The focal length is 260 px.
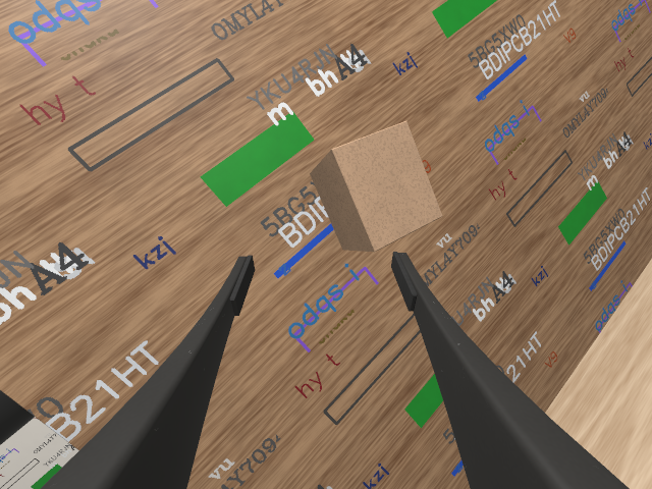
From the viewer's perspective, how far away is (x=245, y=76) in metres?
0.292

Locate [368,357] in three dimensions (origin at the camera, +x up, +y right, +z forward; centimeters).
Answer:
(-14.3, 5.4, 33.6)

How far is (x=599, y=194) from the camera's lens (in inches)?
18.31

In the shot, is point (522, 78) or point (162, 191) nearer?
point (162, 191)

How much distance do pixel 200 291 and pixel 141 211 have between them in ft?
0.325

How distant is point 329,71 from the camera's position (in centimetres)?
32.0

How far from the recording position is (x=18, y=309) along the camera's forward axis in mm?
236

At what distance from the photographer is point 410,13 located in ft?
1.157

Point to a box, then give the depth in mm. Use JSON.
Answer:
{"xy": [376, 189], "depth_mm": 243}

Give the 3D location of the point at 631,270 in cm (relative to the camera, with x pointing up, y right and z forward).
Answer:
(-4.8, 56.9, 49.1)

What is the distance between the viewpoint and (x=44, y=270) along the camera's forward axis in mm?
241

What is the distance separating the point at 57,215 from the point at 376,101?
363mm

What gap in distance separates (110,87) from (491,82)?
1.592 feet

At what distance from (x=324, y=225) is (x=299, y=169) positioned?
0.072m

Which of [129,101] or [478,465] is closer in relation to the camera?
[478,465]

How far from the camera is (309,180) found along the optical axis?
12.32 inches

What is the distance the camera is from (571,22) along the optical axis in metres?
0.443

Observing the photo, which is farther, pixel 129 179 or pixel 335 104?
pixel 335 104
